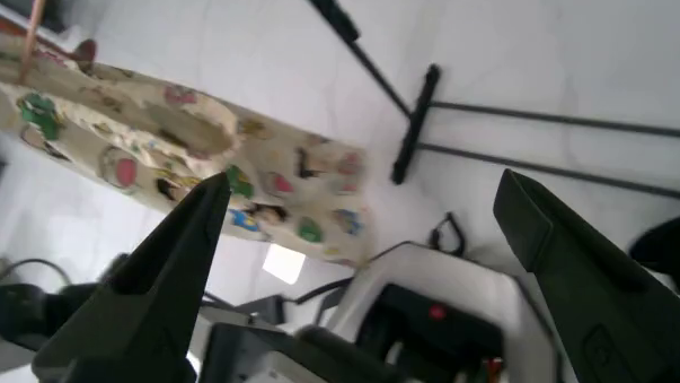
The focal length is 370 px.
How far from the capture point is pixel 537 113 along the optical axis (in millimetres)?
1038

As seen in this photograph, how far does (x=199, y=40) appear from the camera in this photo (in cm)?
199.0

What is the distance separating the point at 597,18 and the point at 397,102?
23.48 inches

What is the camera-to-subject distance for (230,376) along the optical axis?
17.85 inches

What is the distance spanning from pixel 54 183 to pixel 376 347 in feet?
8.50

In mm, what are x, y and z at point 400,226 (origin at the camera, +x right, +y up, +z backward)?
(193, -111, -1171)

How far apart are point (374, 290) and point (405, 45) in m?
0.92

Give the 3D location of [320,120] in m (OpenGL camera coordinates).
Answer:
(-0.076, 0.281, -1.450)

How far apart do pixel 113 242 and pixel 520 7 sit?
2116 mm

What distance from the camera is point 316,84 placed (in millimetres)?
1495

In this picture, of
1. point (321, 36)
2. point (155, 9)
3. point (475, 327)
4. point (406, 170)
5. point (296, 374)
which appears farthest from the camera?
point (155, 9)

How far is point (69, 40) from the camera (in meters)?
2.88

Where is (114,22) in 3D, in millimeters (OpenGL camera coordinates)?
(-1623, 1217, -2595)

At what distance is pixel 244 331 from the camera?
45.2 cm

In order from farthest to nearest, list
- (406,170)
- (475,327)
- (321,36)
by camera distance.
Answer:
(321,36)
(406,170)
(475,327)

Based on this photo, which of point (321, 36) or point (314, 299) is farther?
point (321, 36)

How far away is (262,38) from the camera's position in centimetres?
171.7

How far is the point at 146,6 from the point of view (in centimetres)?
238.7

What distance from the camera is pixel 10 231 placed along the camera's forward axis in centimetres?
268.7

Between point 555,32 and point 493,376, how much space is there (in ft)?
3.16

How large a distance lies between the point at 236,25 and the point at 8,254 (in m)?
2.42

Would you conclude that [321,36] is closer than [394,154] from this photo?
No

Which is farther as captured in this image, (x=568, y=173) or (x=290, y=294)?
(x=290, y=294)
